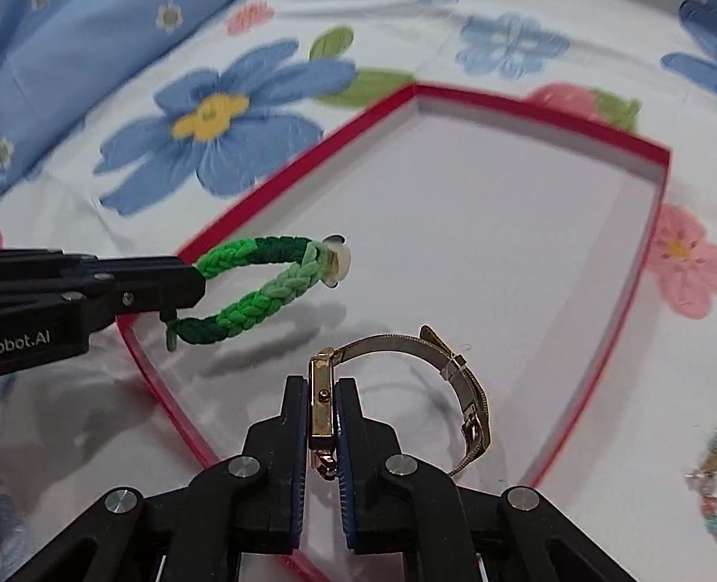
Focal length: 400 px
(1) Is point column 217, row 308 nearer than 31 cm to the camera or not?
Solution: yep
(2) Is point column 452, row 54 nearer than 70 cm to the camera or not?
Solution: yep
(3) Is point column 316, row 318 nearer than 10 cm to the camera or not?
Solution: nope
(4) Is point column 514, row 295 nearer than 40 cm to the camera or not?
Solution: yep
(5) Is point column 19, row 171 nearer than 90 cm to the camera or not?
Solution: yep
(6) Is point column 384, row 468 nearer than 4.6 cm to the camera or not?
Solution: nope
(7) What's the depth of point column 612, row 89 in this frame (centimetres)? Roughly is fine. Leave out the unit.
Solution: 25
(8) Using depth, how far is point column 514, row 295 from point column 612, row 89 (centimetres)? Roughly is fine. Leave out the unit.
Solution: 22
